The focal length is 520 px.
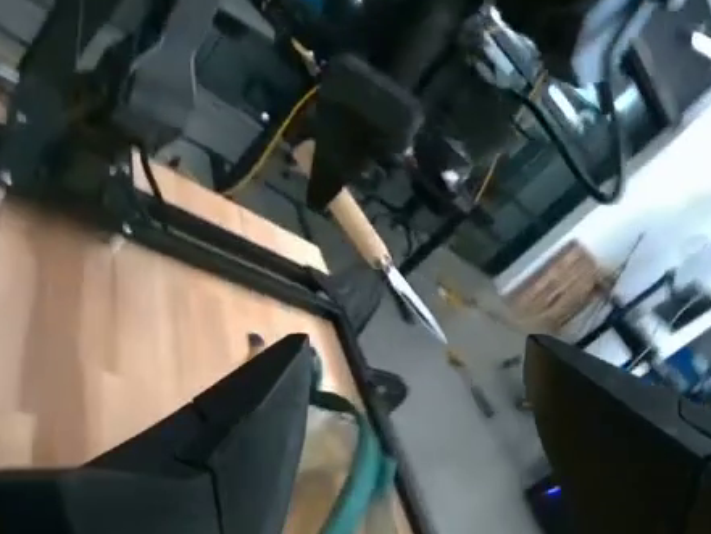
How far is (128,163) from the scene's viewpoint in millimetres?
524

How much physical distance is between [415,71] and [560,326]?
18.791 feet

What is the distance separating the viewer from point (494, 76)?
0.315 m

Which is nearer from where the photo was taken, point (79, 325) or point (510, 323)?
point (79, 325)

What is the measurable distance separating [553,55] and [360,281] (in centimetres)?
155.1

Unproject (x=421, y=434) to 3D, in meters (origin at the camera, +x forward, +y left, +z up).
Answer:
(2.507, -0.322, -0.808)

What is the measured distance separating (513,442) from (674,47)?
3.701m

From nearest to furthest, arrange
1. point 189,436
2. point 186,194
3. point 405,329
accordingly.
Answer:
point 189,436
point 186,194
point 405,329

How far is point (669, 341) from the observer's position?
3.224 m

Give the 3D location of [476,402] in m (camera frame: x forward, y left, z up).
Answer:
(3.226, -0.757, -0.843)

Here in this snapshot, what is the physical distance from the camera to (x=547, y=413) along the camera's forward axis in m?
0.094

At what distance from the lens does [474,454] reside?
8.969 feet

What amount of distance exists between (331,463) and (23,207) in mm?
350

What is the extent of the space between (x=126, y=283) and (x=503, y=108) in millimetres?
367

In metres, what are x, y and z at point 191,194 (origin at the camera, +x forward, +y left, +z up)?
(0.681, 0.211, 0.094)

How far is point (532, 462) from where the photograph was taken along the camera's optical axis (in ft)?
10.384

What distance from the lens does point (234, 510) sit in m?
0.065

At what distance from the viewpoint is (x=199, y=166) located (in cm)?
280.2

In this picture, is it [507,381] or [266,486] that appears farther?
[507,381]

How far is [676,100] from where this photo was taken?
460.4 cm

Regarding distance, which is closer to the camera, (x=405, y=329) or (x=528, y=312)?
(x=405, y=329)

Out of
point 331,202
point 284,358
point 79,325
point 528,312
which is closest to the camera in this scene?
point 284,358

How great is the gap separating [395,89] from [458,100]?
3.06 inches
